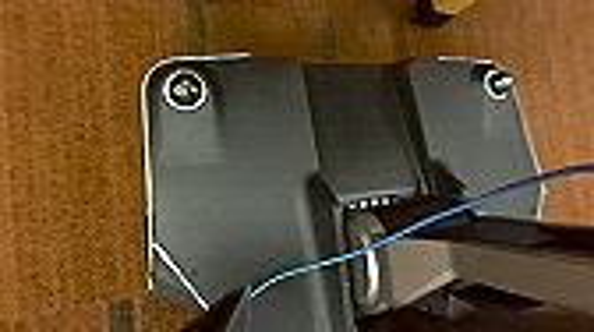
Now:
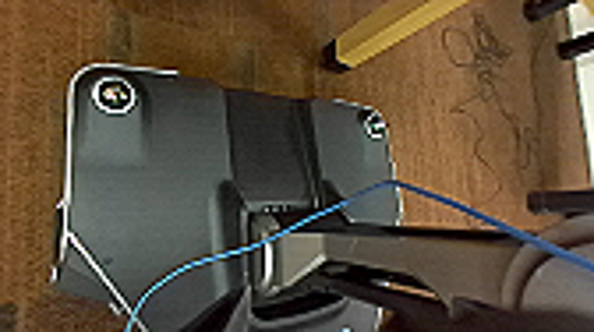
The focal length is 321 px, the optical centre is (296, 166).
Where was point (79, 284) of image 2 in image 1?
[169, 293]
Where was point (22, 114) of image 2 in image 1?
[118, 122]
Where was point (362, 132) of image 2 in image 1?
[481, 94]
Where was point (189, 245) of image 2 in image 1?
[278, 251]
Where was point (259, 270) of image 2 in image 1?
[362, 280]
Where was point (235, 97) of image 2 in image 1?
[315, 73]
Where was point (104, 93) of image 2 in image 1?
[174, 90]
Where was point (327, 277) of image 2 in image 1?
[458, 300]
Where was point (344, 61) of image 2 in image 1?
[445, 10]
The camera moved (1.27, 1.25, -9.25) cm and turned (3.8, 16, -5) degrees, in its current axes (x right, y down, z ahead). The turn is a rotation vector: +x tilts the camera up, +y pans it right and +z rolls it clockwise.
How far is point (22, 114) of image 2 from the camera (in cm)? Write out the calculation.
In image 1: (118, 122)
Lens distortion: small
Without the rotation = (118, 122) rotated by (-3.8, -16, 5) degrees = (-17, 113)
Shift in x = -17 − 22 = -39 px
Pixels from centre = -17 − 296 = -313 px
Depth = (focal length × move right − pixels from centre × move ahead) / shift = (321 × 1.27 − (-313) × (-9.25)) / (-39) = (407.67 − 2895.25) / (-39) = -2487.58 / (-39) = 63.8 cm
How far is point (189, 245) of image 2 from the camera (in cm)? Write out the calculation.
In image 1: (278, 251)
Lens distortion: small
Without the rotation = (278, 251) rotated by (-3.8, -16, 5) degrees = (174, 274)
Shift in y = 274 − 245 = 29 px
Pixels from centre = 274 − 166 = 108 px
Depth = (focal length × move down − pixels from centre × move ahead) / shift = (321 × 1.25 − 108 × (-9.25)) / 29 = (401.25 − (-999)) / 29 = 1400.25 / 29 = 48.3 cm
